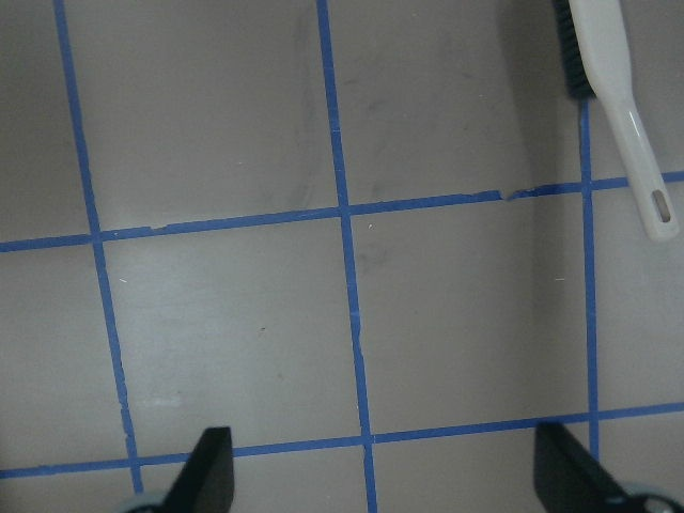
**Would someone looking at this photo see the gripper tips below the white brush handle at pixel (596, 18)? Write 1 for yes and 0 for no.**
1

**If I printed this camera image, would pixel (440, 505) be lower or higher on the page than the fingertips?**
Lower

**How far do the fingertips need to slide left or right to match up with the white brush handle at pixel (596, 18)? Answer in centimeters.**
Right: 19.7 cm

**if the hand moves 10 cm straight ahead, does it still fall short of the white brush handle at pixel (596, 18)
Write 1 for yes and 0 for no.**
1

